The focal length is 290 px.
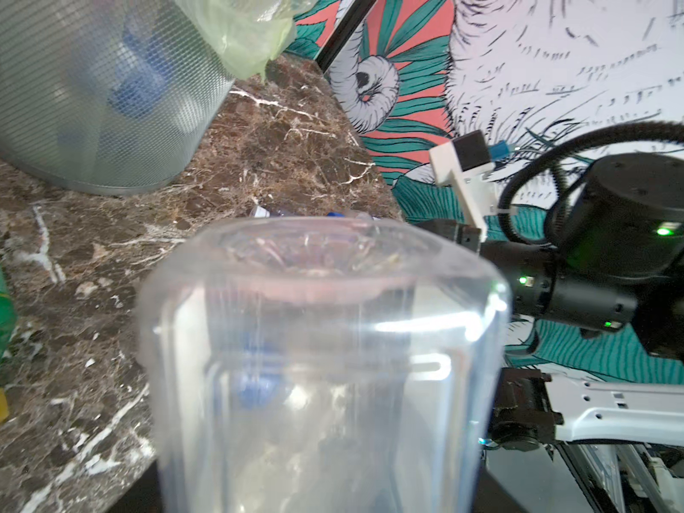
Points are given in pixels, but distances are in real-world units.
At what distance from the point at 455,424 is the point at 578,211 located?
8.01 inches

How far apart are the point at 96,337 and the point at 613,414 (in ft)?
1.781

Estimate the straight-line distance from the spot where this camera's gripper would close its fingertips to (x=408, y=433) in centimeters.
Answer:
4.3

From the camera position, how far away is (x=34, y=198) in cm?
22.9

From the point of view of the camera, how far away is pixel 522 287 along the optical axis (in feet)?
0.808

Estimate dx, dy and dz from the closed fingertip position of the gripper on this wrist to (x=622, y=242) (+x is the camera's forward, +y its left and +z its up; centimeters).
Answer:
(9.8, -17.8, 5.6)

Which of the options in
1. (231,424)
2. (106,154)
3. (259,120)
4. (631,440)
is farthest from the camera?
(259,120)

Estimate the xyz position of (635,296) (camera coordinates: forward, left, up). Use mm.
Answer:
(229, -206, -26)

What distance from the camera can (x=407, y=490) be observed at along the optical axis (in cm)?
6.8

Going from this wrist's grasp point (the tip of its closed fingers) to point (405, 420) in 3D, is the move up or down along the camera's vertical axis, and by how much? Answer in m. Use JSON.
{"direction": "up", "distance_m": 0.017}

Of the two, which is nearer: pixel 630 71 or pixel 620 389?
pixel 620 389

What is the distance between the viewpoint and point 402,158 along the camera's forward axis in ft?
2.450

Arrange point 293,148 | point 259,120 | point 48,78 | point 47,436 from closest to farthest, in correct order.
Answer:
point 48,78
point 47,436
point 259,120
point 293,148

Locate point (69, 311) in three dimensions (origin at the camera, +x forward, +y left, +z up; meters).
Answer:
(0.219, 0.228, -0.043)

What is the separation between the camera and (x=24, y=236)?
0.706 feet

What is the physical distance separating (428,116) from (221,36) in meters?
0.618

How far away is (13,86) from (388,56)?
2.351ft

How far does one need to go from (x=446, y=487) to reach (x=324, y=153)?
56.6 centimetres

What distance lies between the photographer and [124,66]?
6.61 inches

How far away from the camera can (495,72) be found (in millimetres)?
598

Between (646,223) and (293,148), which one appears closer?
(646,223)

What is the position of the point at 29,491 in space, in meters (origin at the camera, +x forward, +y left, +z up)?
(0.173, 0.207, -0.146)

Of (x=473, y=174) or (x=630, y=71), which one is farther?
(x=630, y=71)

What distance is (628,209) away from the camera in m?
0.182

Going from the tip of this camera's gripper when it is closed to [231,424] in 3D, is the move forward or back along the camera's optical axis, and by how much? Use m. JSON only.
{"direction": "back", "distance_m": 0.048}

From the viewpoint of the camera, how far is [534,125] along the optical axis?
59.0cm

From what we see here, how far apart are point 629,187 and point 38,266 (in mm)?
423
